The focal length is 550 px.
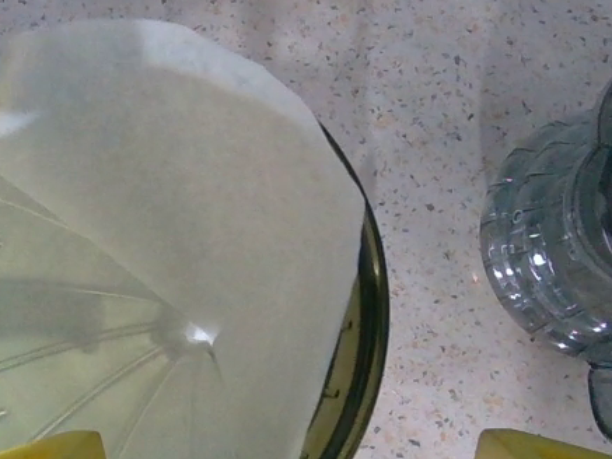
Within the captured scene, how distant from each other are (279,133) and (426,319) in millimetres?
186

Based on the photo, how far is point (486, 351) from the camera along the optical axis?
25.5 centimetres

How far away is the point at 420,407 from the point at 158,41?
0.210 meters

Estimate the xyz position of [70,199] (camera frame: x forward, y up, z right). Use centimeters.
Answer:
(11.6, 0.7, -5.1)

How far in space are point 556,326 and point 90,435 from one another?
0.625 ft

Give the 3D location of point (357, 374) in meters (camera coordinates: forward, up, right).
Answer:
(0.093, -0.025, 0.009)

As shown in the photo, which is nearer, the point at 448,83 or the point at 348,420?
the point at 348,420

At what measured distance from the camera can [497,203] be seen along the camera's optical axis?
0.782ft

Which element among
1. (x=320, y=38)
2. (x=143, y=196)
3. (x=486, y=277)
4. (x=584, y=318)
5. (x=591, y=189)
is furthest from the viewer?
(x=320, y=38)

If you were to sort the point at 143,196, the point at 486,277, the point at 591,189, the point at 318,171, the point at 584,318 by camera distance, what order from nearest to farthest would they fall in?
the point at 318,171 < the point at 143,196 < the point at 591,189 < the point at 584,318 < the point at 486,277

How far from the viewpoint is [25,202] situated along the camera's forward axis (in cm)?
12.1

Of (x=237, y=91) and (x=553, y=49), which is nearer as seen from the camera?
(x=237, y=91)

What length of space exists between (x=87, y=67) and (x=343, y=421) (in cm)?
8.0

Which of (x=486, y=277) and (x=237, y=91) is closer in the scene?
(x=237, y=91)

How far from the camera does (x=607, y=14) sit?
0.895ft

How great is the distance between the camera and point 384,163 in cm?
27.2

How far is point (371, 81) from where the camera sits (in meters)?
0.278

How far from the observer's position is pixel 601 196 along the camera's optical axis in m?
0.164

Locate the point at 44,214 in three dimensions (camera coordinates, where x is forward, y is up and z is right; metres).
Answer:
(0.124, 0.003, -0.061)

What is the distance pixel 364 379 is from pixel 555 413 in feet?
0.640

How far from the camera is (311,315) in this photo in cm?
8.7

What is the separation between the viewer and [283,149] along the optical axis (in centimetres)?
9.3

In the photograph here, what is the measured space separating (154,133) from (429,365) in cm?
19.1
